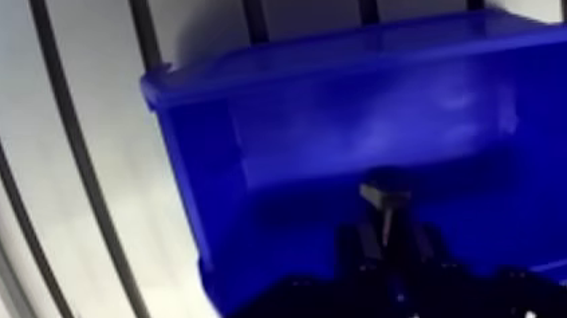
**Quick one: depth of the spot at column 520, row 271 (cm)?**
12.8 centimeters.

**Estimate how far from the lens the spot at column 201, row 65 is. Use cm.**
20.6 centimeters.

**What distance is the spot at column 247, row 173 from the camera at (cm)?**
24.5 centimeters.

**Along the viewing direction, how far away is the spot at column 460, row 216 (cm)?**
23.6 centimeters.

